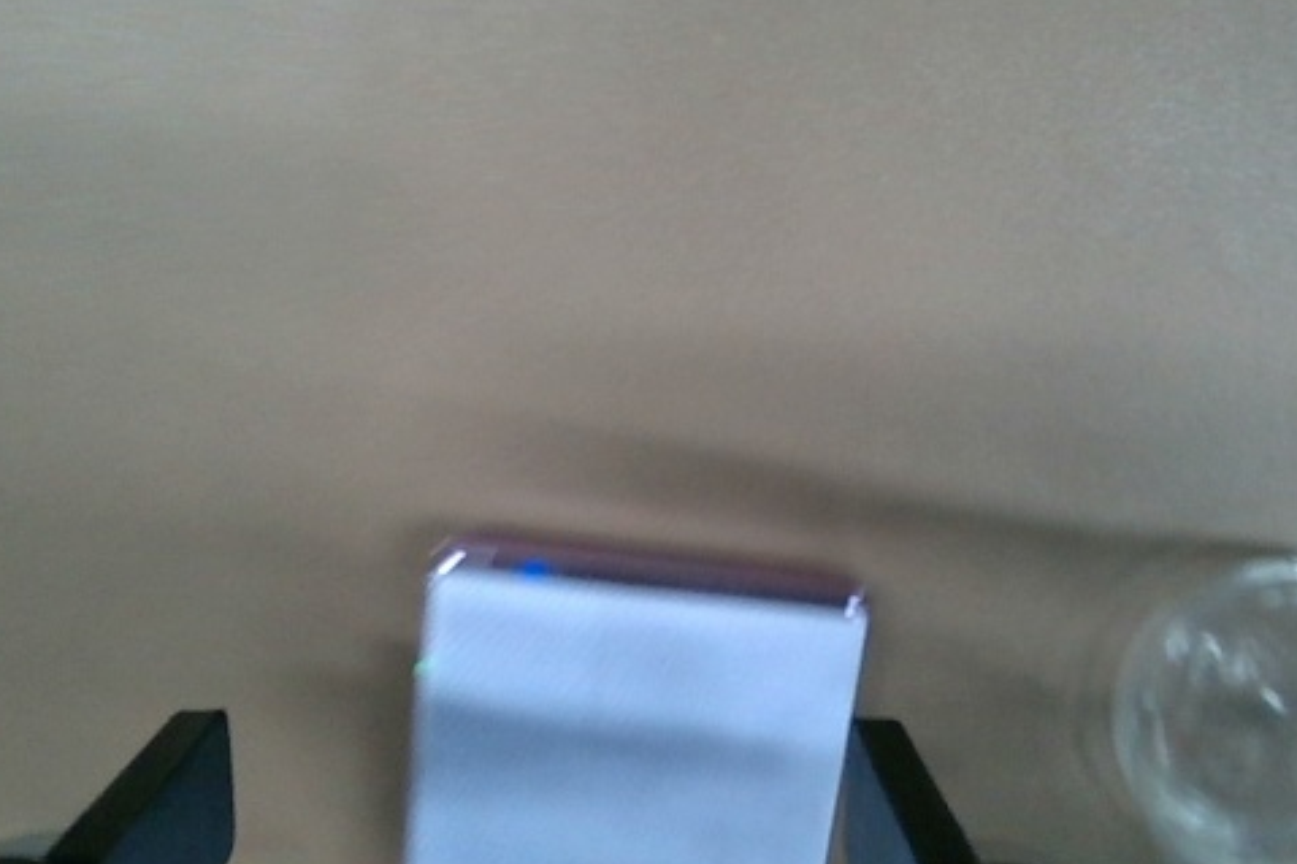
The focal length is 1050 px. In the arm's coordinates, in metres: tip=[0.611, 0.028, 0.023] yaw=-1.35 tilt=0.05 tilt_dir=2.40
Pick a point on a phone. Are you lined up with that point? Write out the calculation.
Phone: at (632, 710)
Going straight down, the gripper lands at: (560, 690)
Error right in the image ~ 0.012 m
Error up in the image ~ -0.005 m
Image right, in the arm's axes = (cos(yaw), sin(yaw)) = (cos(-1.35), sin(-1.35)) = (0.219, -0.976)
Image up, in the arm's axes = (-sin(yaw), cos(yaw)) = (0.976, 0.219)
Move = error right * image right + error up * image up = 0.012 * (0.219, -0.976) + (-0.005) * (0.976, 0.219) = (-0.002, -0.013) m
Goal = tip + move = (0.611, 0.028) + (-0.002, -0.013) = (0.609, 0.015) m
Distance to move = sqrt((-0.002)**2 + (-0.013)**2) = 0.013 m
Lined up (within 0.02 m)? 0.013 < 0.02, so yes
